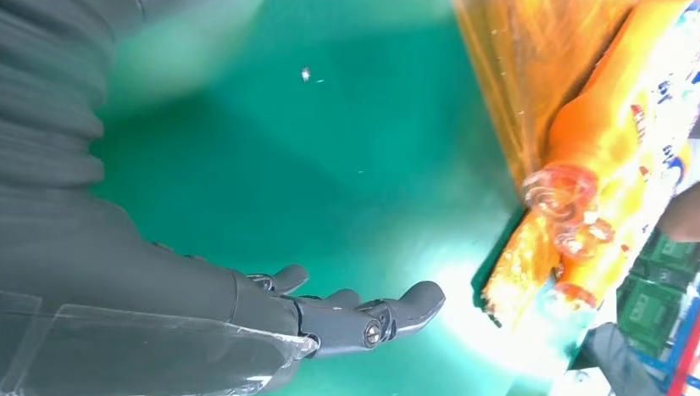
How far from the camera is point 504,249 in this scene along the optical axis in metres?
0.361

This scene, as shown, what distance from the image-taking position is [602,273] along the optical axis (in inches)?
15.38

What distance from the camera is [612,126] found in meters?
0.315

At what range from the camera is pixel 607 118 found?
0.315 m

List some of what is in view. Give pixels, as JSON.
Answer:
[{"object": "bottle caps", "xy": [563, 189]}]

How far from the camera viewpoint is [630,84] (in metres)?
0.319

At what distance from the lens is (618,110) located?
31.5 cm

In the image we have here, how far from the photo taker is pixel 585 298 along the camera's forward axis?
393 millimetres

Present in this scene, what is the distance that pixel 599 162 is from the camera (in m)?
0.313
